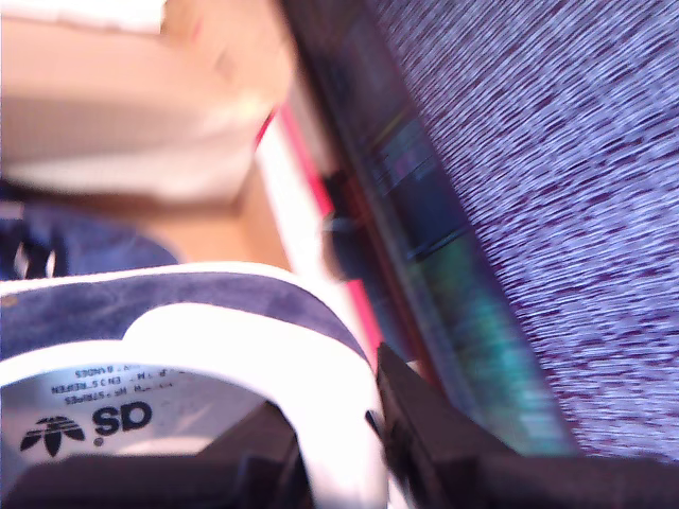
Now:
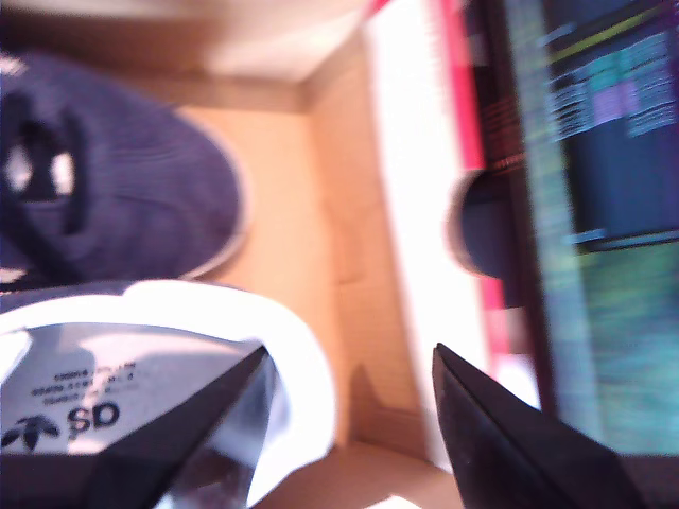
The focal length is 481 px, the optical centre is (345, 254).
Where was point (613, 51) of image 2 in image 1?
[395, 136]
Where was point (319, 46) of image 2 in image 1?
[232, 176]
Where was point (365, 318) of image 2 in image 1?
hidden
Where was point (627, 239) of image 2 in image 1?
[436, 243]
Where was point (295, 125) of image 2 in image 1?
[232, 235]
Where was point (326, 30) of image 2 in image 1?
[231, 165]
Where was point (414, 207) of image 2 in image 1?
[308, 262]
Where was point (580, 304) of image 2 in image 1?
[428, 298]
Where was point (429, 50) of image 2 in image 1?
[292, 161]
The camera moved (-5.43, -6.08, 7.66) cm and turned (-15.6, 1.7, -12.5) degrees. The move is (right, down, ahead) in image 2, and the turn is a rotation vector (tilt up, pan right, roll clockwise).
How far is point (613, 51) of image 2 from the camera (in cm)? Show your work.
In image 1: (395, 136)
Lens distortion: small
With the camera's turn undone = (395, 136) rotated by (15.6, -1.7, 12.5) degrees = (428, -1)
Shift in x = 428 - 613 = -185 px
Pixels from centre = 428 - 345 = 83 px
Depth = (focal length * move right - pixels from centre * move ahead) / shift = (481 * (-5.43) - 83 * 7.66) / (-185) = (-2611.83 - 635.78) / (-185) = -3247.61 / (-185) = 17.6 cm
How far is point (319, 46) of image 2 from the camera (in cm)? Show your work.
In image 1: (232, 176)
Lens distortion: small
With the camera's turn undone = (232, 176) rotated by (15.6, -1.7, 12.5) degrees = (242, 4)
Shift in x = 242 - 319 = -77 px
Pixels from centre = 242 - 345 = -103 px
Depth = (focal length * move right - pixels from centre * move ahead) / shift = (481 * (-5.43) - (-103) * 7.66) / (-77) = (-2611.83 - (-788.98)) / (-77) = -1822.85 / (-77) = 23.7 cm
